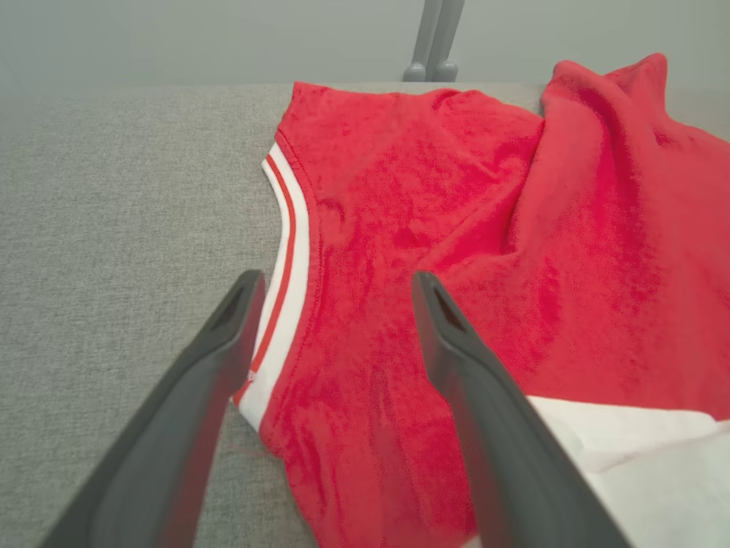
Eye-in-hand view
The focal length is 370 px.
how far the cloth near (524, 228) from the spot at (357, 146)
10.5cm.

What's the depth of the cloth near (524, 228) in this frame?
19.0cm.

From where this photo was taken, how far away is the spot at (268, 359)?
14.7cm.

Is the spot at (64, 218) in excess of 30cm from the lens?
No.

